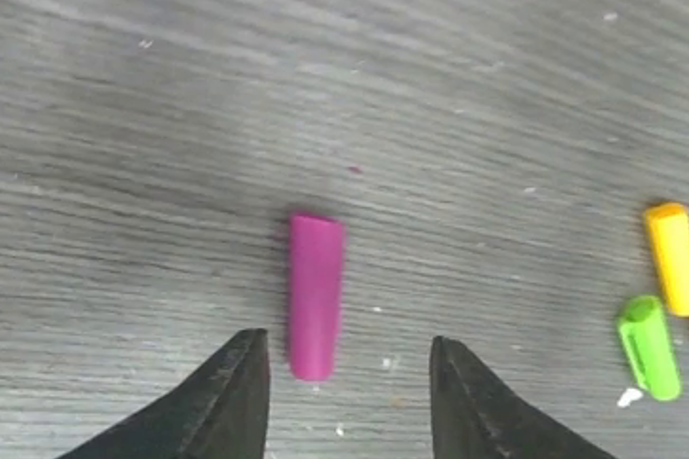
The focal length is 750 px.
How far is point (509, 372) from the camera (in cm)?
22.9
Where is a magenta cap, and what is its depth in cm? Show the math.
Location: (316, 238)
Edges: (289, 296), (339, 299)
Apparent size = √((339 - 289)² + (299 - 296)²) = 50 px
Physical size ≈ 1.2 cm
Depth = focal length × physical size / apparent size = 750 × 1.2 / 50 = 18.0 cm
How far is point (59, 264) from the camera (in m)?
0.15
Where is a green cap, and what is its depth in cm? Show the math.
Location: (642, 323)
Edges: (626, 355), (670, 344)
Apparent size = √((670 - 626)² + (355 - 344)²) = 45 px
Physical size ≈ 1.4 cm
Depth = focal length × physical size / apparent size = 750 × 1.4 / 45 = 23.3 cm
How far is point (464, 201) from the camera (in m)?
0.20
